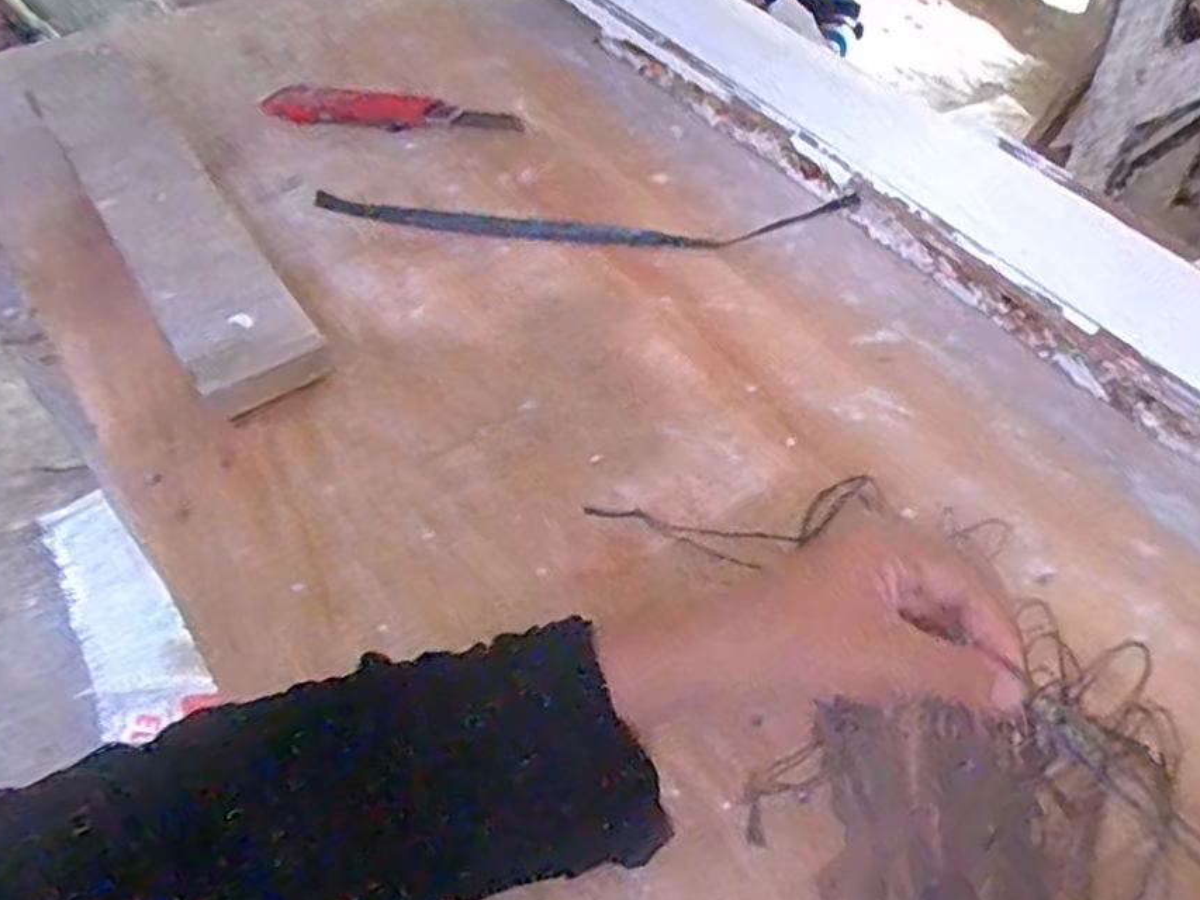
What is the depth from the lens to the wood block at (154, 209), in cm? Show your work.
Edges: (43, 45), (284, 397)
Physical size across the line of sight ≈ 26.7 cm
Size in pixels = √((284 - 43)² + (397 - 45)²) = 427 px
Focal length ≈ 950 px
Depth = focal length · physical size / size in pixels = 950 · 26.7 / 427 = 59.4 cm
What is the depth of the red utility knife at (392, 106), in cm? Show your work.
Edges: (260, 103), (522, 121)
Physical size across the line of sight ≈ 19.0 cm
Size in pixels = √((522 - 260)² + (121 - 103)²) = 263 px
Depth = focal length · physical size / size in pixels = 950 · 19.0 / 263 = 68.6 cm
